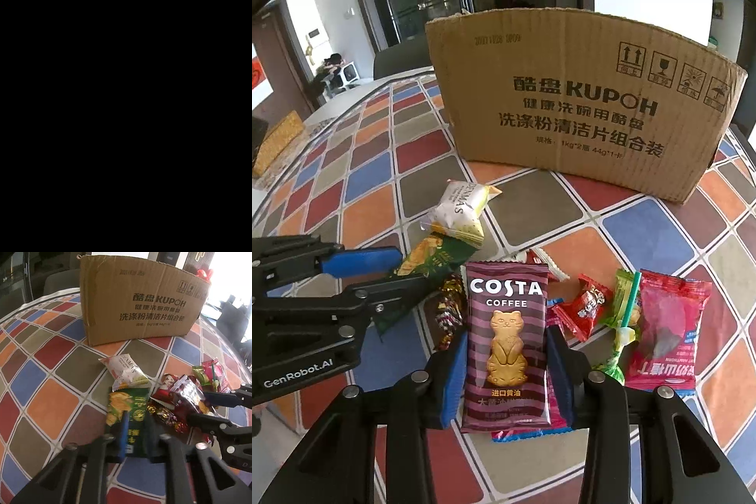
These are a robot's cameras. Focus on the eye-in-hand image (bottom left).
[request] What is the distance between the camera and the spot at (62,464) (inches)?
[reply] 2.0
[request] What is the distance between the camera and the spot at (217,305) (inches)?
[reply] 84.3
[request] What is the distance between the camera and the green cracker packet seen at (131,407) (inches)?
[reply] 5.1
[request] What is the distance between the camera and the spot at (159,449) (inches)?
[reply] 2.7
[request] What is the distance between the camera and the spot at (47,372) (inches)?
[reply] 6.4
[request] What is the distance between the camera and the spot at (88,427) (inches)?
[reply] 5.1
